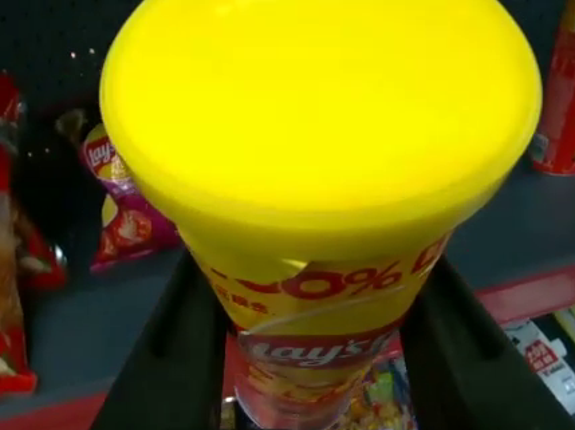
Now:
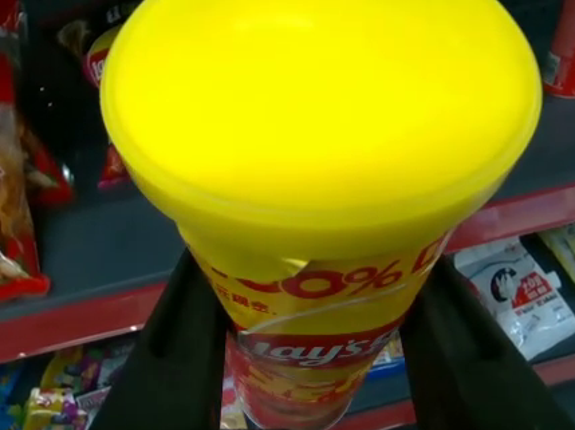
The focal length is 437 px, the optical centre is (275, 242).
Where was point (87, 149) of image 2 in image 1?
[81, 230]
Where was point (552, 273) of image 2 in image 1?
[557, 341]
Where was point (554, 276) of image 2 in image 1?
[558, 344]
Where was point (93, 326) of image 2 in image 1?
[80, 428]
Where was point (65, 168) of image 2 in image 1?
[57, 249]
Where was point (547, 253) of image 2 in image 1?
[549, 320]
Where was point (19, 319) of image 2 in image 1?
[1, 423]
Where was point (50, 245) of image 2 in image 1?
[39, 336]
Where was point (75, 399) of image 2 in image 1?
out of view
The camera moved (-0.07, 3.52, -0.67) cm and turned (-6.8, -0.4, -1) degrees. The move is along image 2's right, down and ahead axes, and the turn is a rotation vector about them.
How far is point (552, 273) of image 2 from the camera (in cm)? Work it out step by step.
Match in image 1: (557, 341)
Lens distortion: small
Corrected for the turn = (557, 341) rotated by (6.8, 0.4, 1) degrees = (554, 293)
Shift in y = 293 - 273 = 20 px
Pixels from centre = 293 - 242 = 51 px
Depth = (focal length × move down - pixels from centre × move ahead) / shift = (437 × 3.52 - 51 × (-0.67)) / 20 = (1538.24 - (-34.17)) / 20 = 1572.41 / 20 = 78.6 cm
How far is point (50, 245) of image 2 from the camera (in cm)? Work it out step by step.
Match in image 1: (39, 336)
Lens distortion: small
Corrected for the turn = (39, 336) rotated by (6.8, 0.4, 1) degrees = (46, 279)
Shift in y = 279 - 245 = 34 px
Pixels from centre = 279 - 242 = 37 px
Depth = (focal length × move down - pixels from centre × move ahead) / shift = (437 × 3.52 - 37 × (-0.67)) / 34 = (1538.24 - (-24.79)) / 34 = 1563.03 / 34 = 46.0 cm
